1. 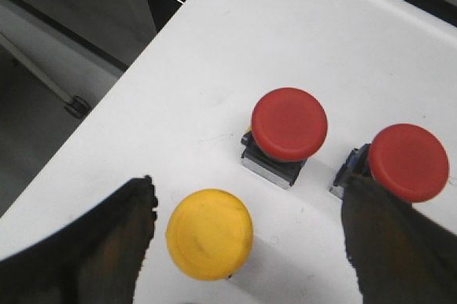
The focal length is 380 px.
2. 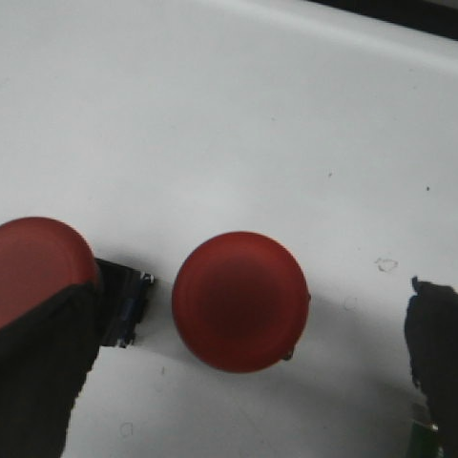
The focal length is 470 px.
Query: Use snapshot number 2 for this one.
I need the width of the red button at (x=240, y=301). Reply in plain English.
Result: Approximately 3.8 centimeters.
